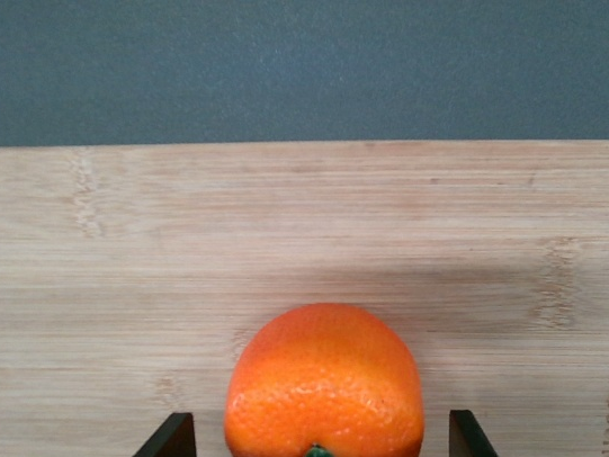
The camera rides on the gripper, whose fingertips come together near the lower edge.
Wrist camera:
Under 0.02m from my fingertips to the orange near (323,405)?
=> no
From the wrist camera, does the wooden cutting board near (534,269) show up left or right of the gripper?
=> right
